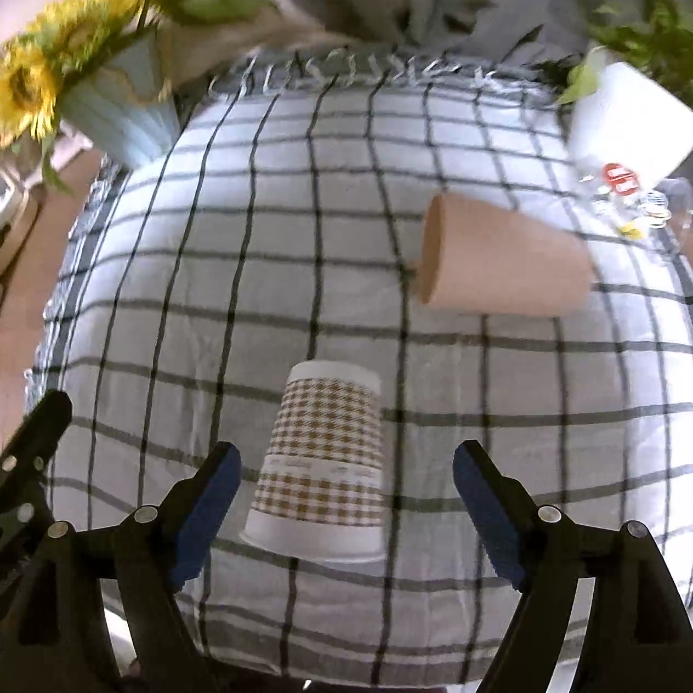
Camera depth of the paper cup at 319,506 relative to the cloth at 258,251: closer.
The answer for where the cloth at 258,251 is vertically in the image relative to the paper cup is up.
